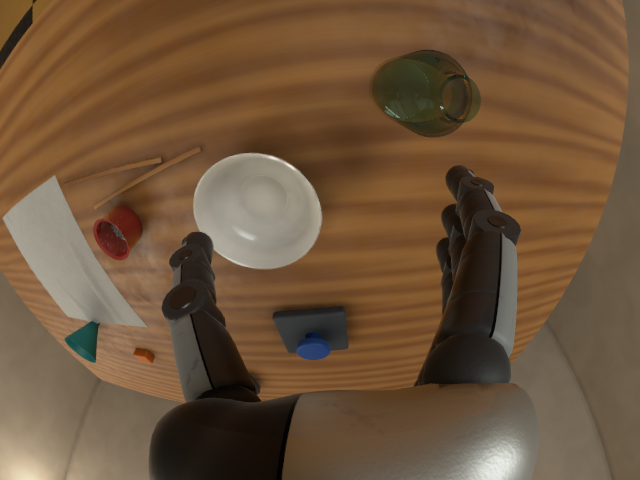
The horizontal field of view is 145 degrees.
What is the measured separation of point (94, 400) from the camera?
1522mm

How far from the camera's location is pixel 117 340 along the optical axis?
21.57 inches

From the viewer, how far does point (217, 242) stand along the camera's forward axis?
0.927 feet

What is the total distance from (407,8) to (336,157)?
0.634 ft

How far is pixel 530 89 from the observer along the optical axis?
20.4 centimetres

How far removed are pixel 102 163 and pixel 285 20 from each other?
312mm

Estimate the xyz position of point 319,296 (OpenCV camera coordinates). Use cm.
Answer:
(-0.1, 9.2, 40.4)

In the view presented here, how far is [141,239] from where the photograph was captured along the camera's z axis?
33.7cm

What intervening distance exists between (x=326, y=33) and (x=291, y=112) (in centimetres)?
9.5

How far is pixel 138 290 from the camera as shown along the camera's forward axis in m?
0.407

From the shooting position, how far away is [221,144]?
0.261m

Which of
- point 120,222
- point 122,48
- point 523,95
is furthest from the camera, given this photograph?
point 120,222

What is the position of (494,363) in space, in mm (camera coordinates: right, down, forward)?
(31, 22, 34)

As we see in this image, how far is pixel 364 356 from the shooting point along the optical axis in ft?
1.724

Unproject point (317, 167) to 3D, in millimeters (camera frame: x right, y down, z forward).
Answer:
(-3, -83, 281)

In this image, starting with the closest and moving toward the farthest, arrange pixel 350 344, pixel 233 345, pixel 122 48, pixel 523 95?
pixel 233 345, pixel 122 48, pixel 523 95, pixel 350 344

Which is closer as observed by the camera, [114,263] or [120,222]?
[120,222]

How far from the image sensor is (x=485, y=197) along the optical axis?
81 millimetres

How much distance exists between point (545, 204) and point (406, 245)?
267 mm

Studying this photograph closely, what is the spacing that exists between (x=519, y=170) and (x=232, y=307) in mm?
516

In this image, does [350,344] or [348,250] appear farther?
[350,344]

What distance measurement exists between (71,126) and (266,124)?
31.9 cm

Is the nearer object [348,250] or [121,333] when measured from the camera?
[348,250]
